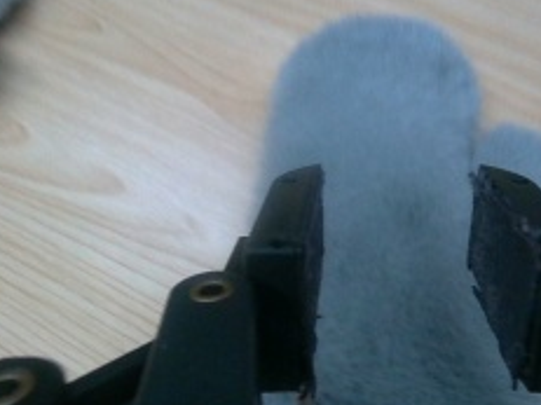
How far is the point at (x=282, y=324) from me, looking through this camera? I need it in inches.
Approx. 3.1 inches
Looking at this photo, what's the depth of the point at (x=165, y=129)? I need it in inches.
Approx. 8.6 inches
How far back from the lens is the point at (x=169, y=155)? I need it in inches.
Approx. 8.4 inches
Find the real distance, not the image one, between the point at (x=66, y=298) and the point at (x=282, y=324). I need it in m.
Approx. 0.130 meters
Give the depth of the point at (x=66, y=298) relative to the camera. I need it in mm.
Approx. 186 millimeters
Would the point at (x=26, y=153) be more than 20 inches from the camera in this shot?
No
